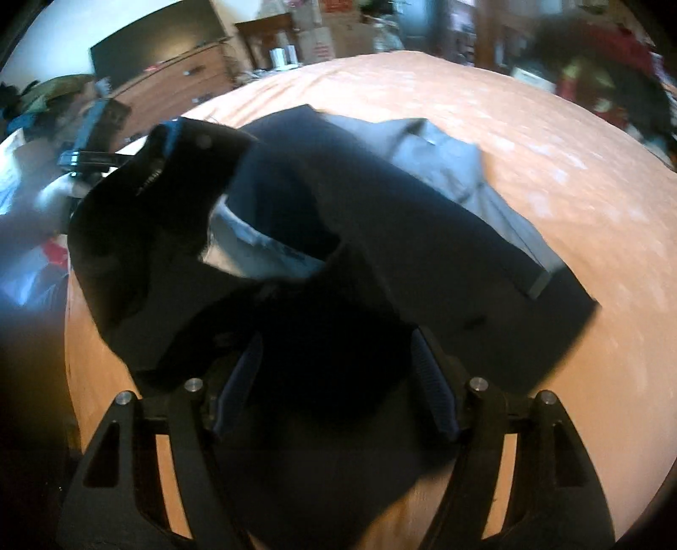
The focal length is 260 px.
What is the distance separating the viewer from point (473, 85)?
0.51 m

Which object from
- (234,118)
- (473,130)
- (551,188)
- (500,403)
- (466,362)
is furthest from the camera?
(234,118)

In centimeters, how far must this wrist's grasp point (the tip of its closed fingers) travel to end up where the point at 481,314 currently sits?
9.8

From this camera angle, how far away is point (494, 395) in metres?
0.07

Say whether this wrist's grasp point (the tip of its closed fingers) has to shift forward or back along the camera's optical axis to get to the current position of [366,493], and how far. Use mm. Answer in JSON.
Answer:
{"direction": "back", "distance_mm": 26}

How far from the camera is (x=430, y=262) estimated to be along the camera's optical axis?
0.18 m

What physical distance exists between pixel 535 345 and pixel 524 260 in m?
0.07

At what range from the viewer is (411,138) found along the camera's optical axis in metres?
0.30

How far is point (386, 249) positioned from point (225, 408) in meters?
0.15

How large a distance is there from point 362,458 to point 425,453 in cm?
3.5

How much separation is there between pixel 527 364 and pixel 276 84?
31.67 inches

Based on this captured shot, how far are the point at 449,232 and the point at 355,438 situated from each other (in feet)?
0.54

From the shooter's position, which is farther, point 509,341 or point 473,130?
point 473,130

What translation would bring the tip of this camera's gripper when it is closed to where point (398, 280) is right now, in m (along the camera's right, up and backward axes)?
(0.041, 0.031, -0.046)

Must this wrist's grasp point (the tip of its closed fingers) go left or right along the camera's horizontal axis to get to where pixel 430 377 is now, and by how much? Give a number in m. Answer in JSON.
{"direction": "right", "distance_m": 0.034}

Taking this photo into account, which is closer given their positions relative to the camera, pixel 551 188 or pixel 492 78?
pixel 551 188

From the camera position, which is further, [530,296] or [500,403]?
[530,296]

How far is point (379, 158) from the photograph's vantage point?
0.888ft

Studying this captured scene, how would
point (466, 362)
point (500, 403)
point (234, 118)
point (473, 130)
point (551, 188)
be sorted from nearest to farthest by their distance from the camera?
point (500, 403)
point (466, 362)
point (551, 188)
point (473, 130)
point (234, 118)

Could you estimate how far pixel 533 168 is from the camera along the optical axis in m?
0.26

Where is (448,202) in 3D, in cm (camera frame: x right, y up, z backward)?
(10.3, 6.4, -21.9)

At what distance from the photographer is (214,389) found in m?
0.07

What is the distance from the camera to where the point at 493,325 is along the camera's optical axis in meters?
0.15

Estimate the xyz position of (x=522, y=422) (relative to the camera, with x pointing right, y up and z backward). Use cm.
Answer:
(6.2, -5.0, -5.9)

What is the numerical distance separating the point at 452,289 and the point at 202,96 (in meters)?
1.50

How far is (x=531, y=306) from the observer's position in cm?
14.9

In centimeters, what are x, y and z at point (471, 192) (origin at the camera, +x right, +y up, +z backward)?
(13.8, 8.2, -23.3)
